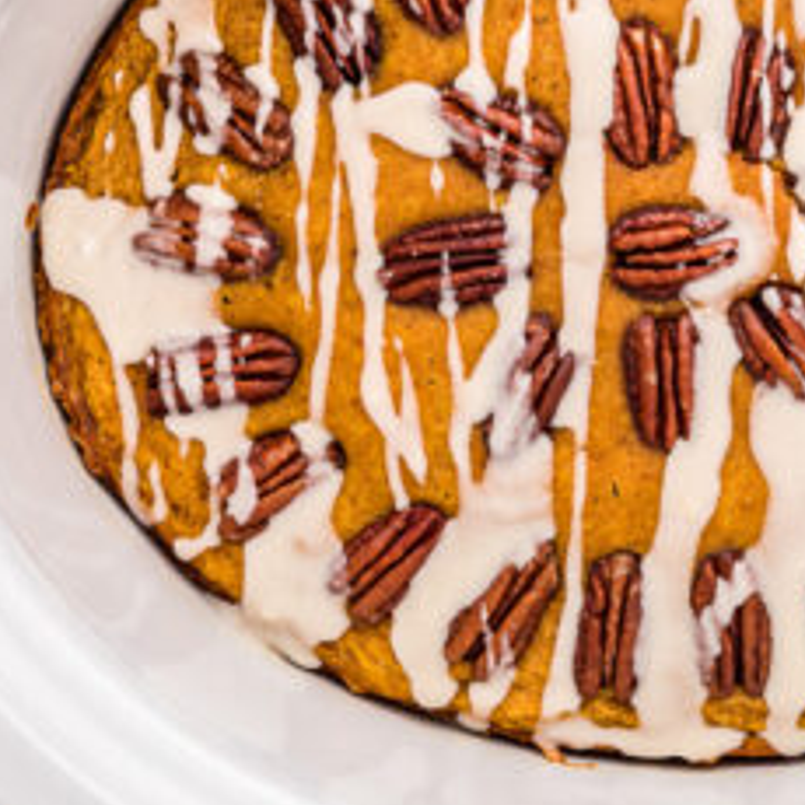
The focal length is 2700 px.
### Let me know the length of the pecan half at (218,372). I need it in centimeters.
2.9 centimeters

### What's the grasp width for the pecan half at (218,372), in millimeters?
14 millimeters

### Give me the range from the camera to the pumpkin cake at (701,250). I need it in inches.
20.0 inches

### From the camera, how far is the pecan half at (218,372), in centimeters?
51.9 centimeters

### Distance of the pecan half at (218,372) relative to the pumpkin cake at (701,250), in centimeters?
9.6 centimeters

